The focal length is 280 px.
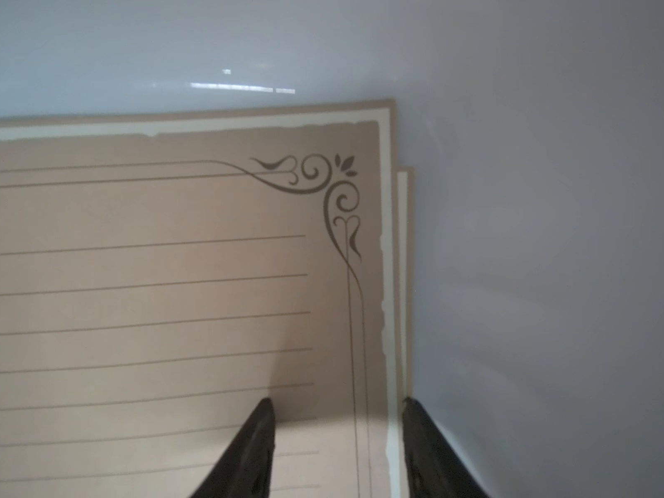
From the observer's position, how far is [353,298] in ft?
0.301

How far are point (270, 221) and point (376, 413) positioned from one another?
0.070 metres

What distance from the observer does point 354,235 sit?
8.9 centimetres

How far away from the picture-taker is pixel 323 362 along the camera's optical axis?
0.308ft

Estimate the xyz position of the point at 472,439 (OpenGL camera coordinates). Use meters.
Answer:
(0.049, -0.062, -0.096)

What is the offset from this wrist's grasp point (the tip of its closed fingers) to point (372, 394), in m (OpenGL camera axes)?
(0.011, 0.005, 0.000)

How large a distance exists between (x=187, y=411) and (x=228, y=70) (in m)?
0.101

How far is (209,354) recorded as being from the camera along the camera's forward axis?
0.304 ft

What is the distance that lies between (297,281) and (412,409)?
0.169ft

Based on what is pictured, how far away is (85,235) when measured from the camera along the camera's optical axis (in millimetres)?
87

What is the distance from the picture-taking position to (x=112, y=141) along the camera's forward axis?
3.28 inches

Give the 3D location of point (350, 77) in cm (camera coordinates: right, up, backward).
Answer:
(0.6, 4.7, -8.2)

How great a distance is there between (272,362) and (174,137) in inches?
2.82

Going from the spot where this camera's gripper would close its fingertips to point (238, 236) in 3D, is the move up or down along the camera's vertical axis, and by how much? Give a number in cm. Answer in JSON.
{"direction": "up", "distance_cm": 5.5}

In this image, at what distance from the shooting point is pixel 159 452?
9.6 cm

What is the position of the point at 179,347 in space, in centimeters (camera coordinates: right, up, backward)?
(-5.0, -3.0, -9.2)

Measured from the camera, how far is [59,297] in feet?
0.294

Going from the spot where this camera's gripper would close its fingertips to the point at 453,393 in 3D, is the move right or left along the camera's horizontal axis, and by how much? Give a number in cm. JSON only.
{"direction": "right", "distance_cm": 3.9}

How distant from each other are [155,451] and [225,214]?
3.13 inches

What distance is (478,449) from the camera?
0.097 meters

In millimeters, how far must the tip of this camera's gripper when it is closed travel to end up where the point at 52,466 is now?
99

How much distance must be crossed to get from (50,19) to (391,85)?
0.308 feet
